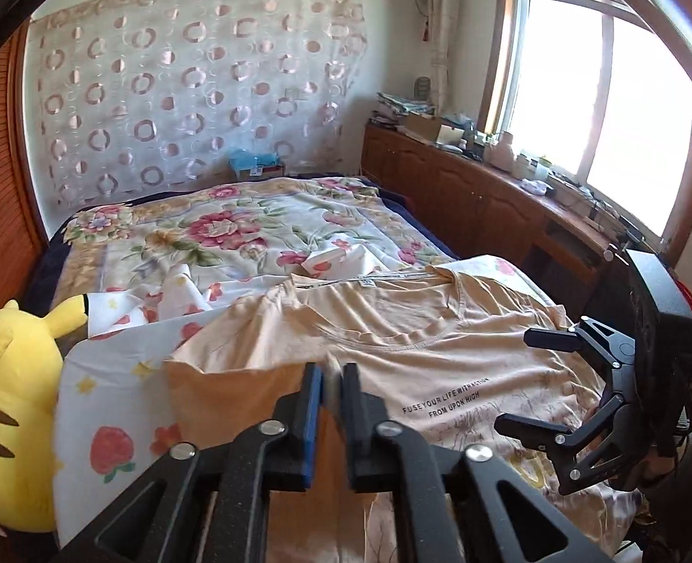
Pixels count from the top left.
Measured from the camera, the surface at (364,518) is 139mm away.
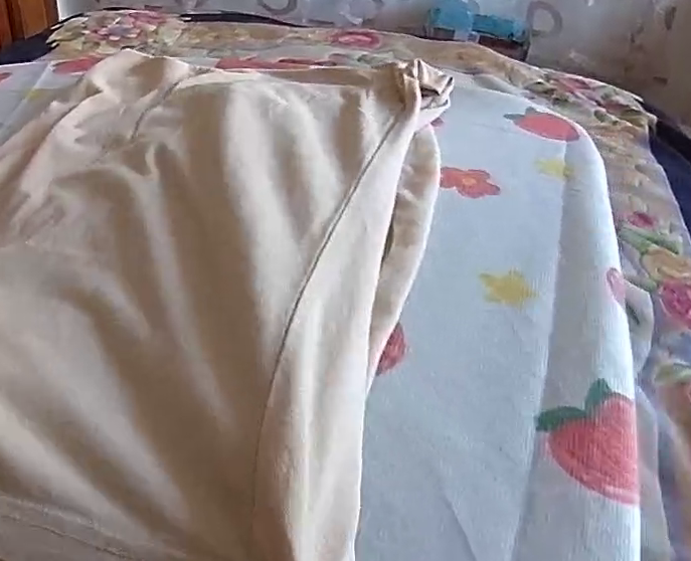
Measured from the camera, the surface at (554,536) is 160mm away.
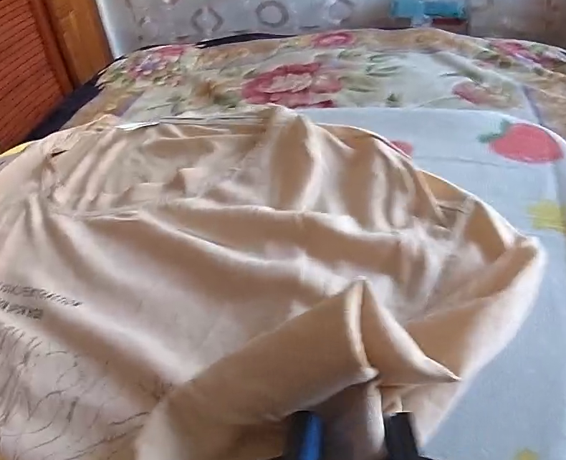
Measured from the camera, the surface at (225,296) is 166mm away.
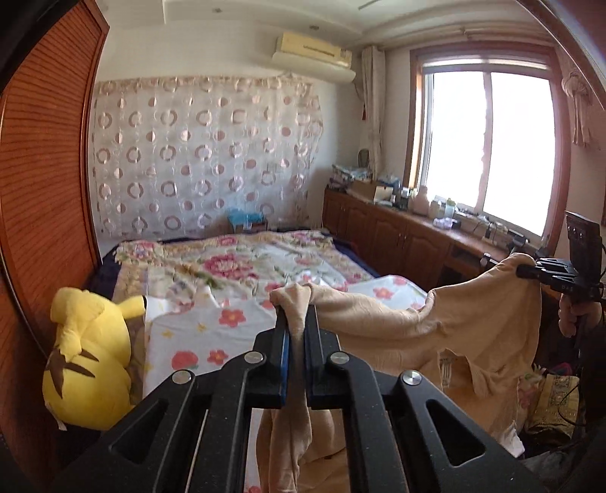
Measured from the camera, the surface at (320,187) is 2353mm away.
